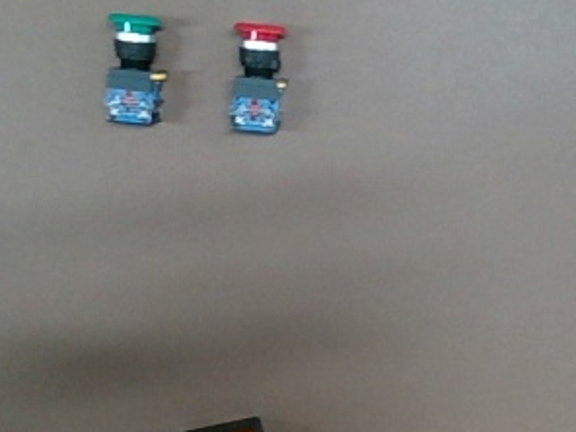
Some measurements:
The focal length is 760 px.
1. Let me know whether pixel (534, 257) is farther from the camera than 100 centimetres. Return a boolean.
false
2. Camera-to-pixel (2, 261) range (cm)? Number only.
65.1
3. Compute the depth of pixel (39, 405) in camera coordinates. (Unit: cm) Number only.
66.9
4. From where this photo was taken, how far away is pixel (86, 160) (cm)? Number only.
62.7
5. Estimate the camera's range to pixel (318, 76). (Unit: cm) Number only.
59.0
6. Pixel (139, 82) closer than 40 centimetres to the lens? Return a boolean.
false
